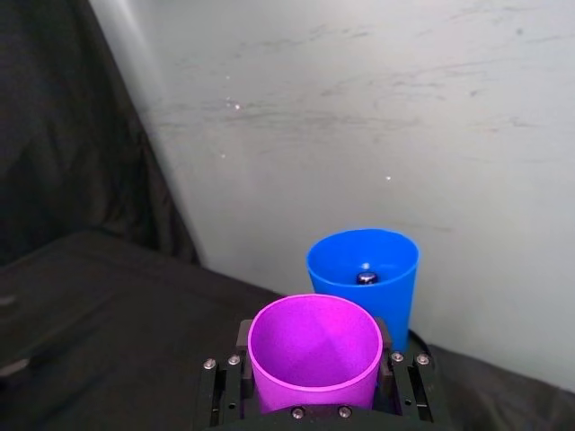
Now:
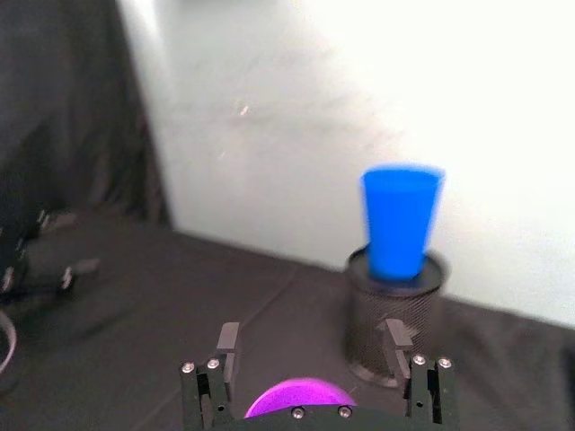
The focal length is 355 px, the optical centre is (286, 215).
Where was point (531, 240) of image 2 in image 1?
out of view
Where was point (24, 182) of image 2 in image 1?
[18, 214]
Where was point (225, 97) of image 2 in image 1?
[216, 94]
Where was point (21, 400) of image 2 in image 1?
out of view
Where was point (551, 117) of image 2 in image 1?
out of view
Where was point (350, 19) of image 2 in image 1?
out of view
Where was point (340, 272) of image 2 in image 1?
hidden
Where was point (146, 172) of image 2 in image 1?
[149, 181]
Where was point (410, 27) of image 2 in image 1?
out of view
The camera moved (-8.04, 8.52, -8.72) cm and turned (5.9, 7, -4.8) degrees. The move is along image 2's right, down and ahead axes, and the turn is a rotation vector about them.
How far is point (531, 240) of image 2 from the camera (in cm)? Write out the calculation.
In image 1: out of view, so can't triangulate
Depth: about 62.4 cm
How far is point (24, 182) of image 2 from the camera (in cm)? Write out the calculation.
In image 1: (18, 214)
Lens distortion: small
With the camera's turn undone = (18, 214) rotated by (-5.9, -7, 4.8) degrees = (-58, 226)
Shift in x = -58 - 24 = -82 px
Pixels from centre = -58 - 286 = -344 px
Depth = (focal length * move right - pixels from centre * move ahead) / shift = (355 * (-8.04) - (-344) * (-8.72)) / (-82) = (-2854.2 - 2999.68) / (-82) = -5853.88 / (-82) = 71.4 cm
